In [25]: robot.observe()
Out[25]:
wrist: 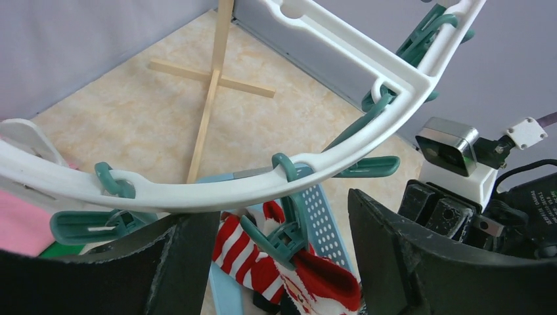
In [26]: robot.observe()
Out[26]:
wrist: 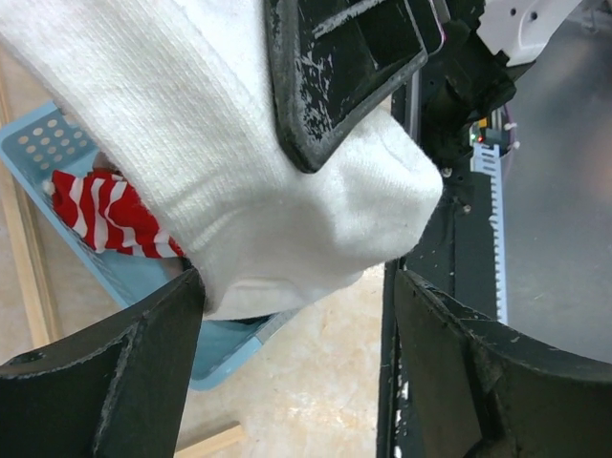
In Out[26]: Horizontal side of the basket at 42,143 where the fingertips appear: right
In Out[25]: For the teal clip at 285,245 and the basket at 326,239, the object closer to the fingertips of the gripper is the teal clip.
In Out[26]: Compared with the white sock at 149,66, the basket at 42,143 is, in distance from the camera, farther.
